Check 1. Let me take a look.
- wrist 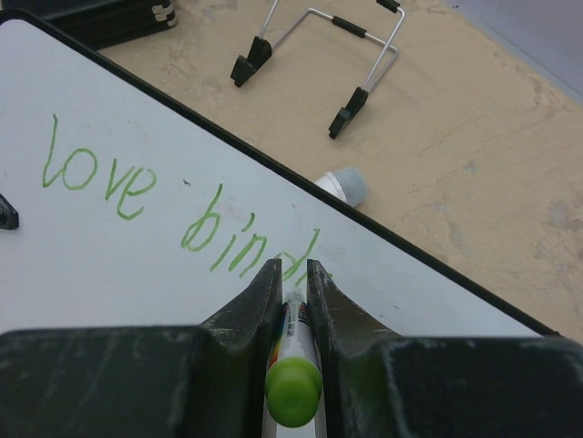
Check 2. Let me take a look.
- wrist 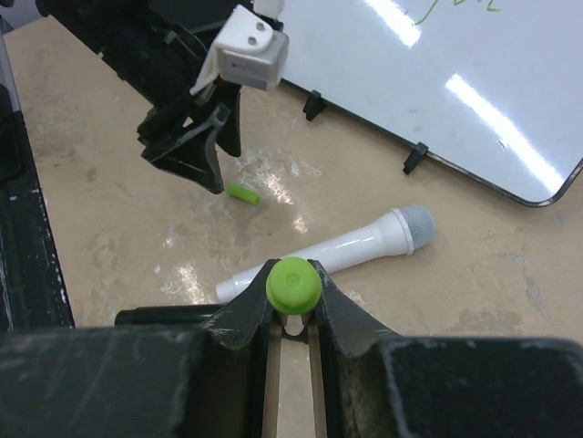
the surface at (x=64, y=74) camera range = 0.579 metres.
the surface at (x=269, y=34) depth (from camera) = 0.247 metres.
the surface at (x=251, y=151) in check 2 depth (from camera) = 0.469 metres.
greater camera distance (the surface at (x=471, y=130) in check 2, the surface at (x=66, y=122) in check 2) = The surface at (x=66, y=122) in check 2.
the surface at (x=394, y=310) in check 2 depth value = 0.365 metres.
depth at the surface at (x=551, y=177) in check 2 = 0.350 metres.
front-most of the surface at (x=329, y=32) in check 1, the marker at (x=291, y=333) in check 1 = The marker at (x=291, y=333) in check 1.
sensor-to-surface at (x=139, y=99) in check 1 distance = 0.225 metres.
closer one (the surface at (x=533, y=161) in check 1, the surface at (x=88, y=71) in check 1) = The surface at (x=88, y=71) in check 1.
